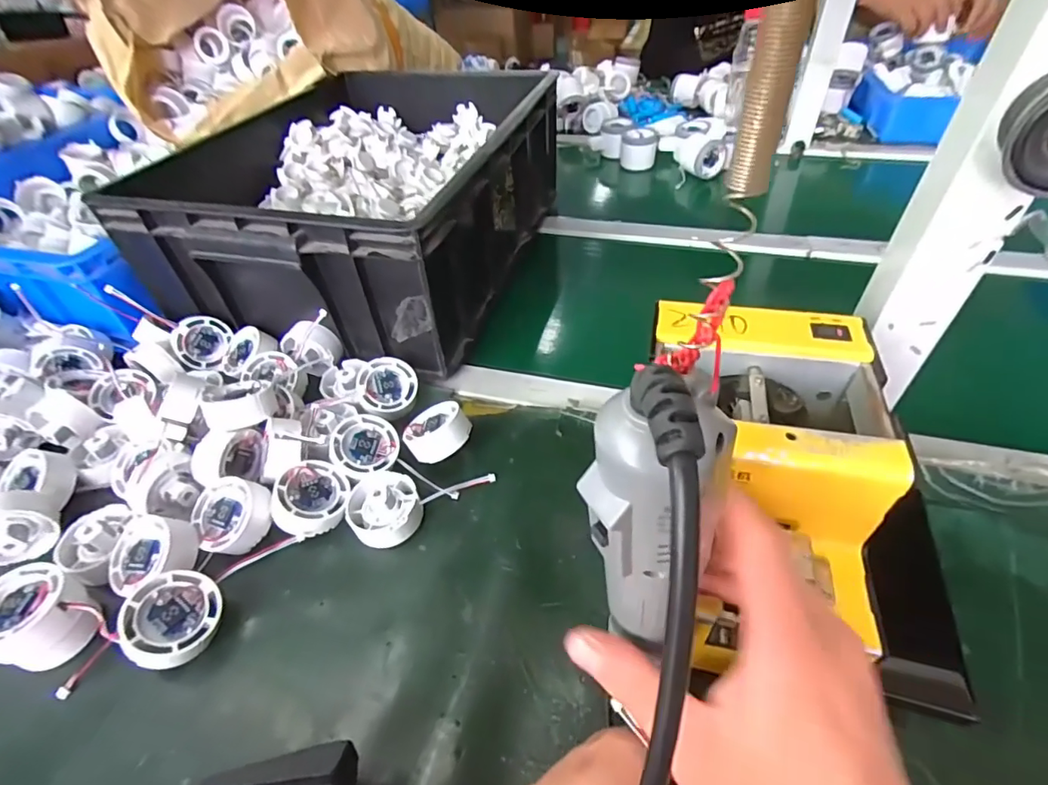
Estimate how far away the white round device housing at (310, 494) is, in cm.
39.6
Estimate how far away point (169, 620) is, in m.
0.32
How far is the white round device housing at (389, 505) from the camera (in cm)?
39.8
